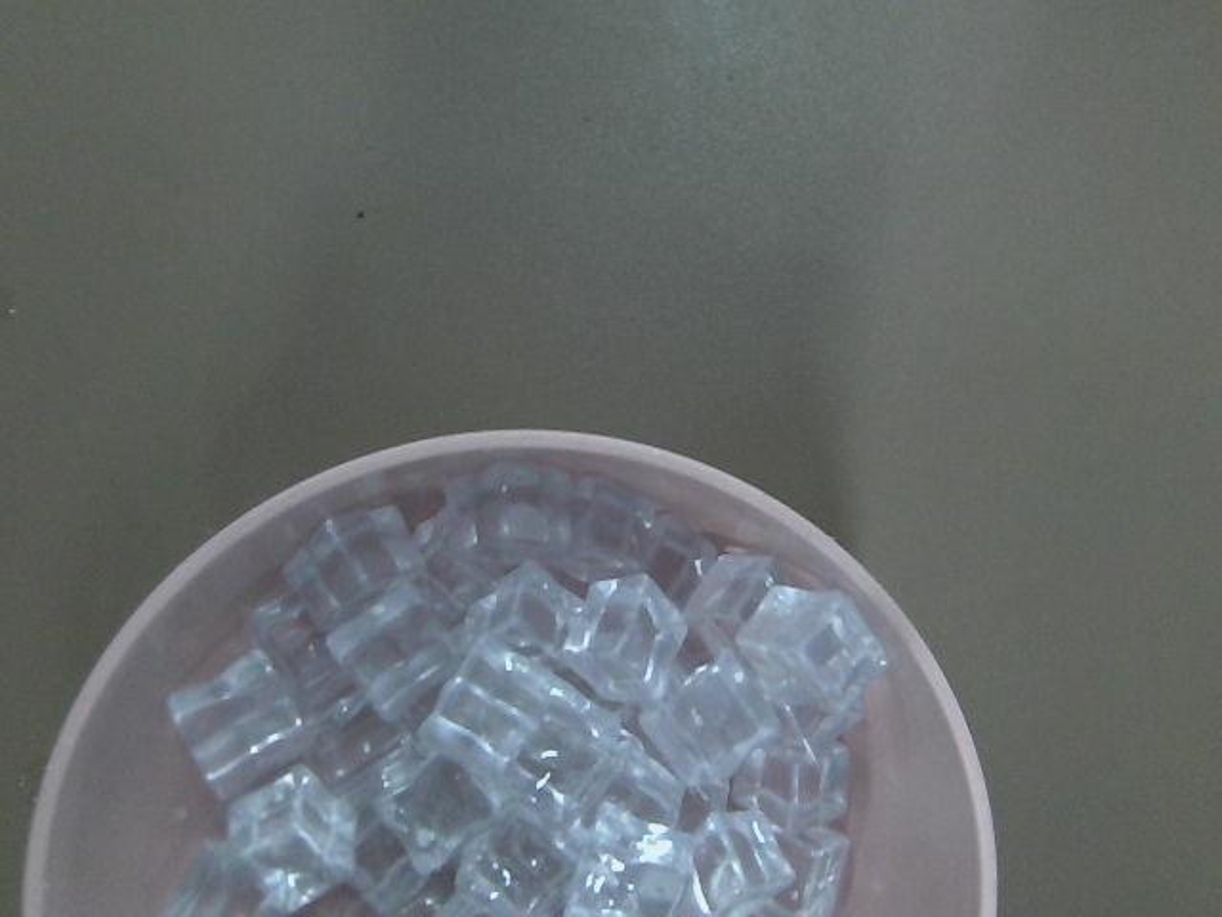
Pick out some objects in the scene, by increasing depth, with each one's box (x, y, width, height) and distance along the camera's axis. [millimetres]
1. pink bowl: [23, 432, 974, 485], 199 mm
2. clear plastic cube: [565, 804, 130, 113], 205 mm
3. clear plastic cube: [737, 586, 149, 125], 207 mm
4. clear plastic cube: [456, 808, 119, 107], 212 mm
5. clear plastic cube: [168, 650, 143, 150], 212 mm
6. clear plastic cube: [684, 554, 97, 84], 214 mm
7. clear plastic cube: [283, 506, 141, 126], 214 mm
8. clear plastic cube: [327, 581, 131, 145], 216 mm
9. clear plastic cube: [248, 594, 115, 126], 216 mm
10. clear plastic cube: [227, 766, 128, 147], 218 mm
11. clear plastic cube: [306, 707, 101, 99], 219 mm
12. clear plastic cube: [378, 757, 118, 118], 220 mm
13. clear plastic cube: [640, 653, 139, 134], 220 mm
14. clear plastic cube: [464, 562, 118, 95], 221 mm
15. clear plastic cube: [563, 575, 124, 130], 221 mm
16. clear plastic cube: [349, 810, 79, 107], 223 mm
17. clear plastic cube: [695, 812, 101, 101], 226 mm
18. clear plastic cube: [731, 741, 119, 92], 229 mm
19. clear plastic cube: [777, 827, 73, 90], 233 mm

